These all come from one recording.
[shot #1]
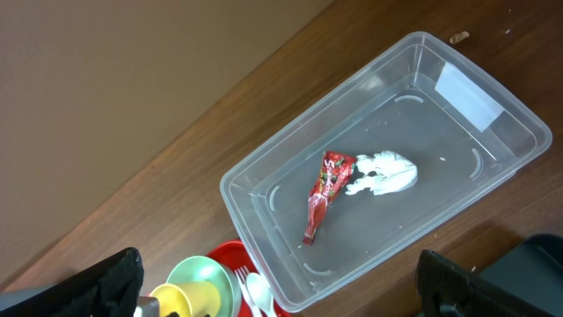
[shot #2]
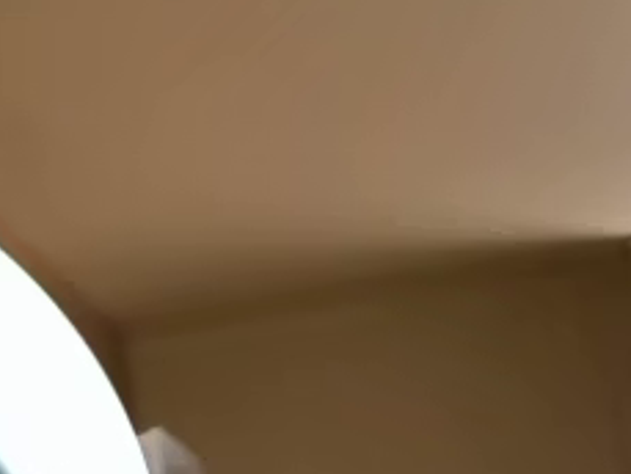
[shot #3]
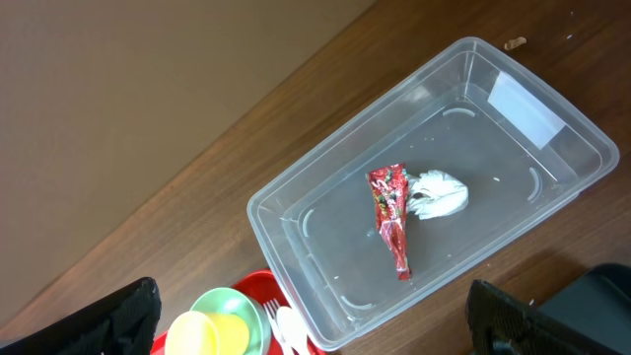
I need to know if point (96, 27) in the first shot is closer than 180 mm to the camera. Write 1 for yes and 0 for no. 0
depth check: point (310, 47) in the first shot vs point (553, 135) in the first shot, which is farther point (310, 47) in the first shot
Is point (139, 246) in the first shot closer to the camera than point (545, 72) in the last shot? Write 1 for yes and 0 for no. 0
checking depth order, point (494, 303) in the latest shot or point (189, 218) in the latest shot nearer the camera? point (494, 303) in the latest shot
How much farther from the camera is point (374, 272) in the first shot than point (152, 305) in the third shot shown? 282 mm
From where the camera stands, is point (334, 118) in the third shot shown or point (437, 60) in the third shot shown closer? point (437, 60) in the third shot shown
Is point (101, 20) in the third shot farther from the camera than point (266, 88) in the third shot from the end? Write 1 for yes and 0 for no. 0
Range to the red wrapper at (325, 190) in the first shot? approx. 400 mm
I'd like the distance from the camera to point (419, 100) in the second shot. approx. 719 mm
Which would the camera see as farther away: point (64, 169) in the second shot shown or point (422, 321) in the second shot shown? point (422, 321) in the second shot shown
